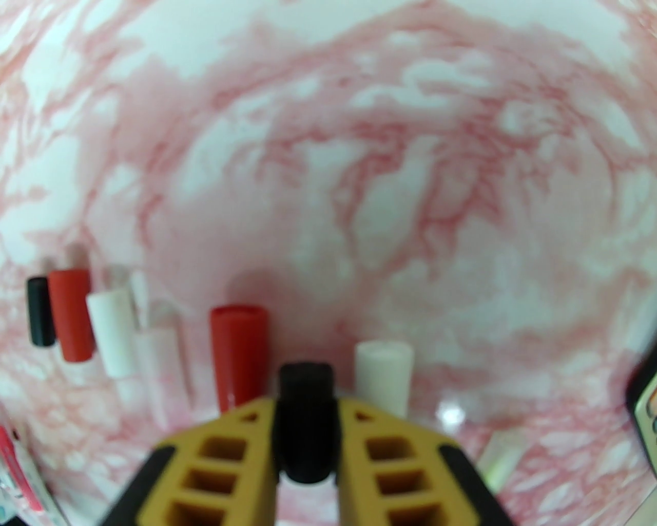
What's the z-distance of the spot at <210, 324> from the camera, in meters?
0.096 m
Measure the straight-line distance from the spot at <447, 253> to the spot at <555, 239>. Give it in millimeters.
41 mm
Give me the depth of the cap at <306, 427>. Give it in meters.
0.081 m
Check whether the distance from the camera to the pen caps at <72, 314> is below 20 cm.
Yes
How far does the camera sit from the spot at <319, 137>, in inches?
4.0 in
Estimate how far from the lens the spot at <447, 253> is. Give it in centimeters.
9.7 cm
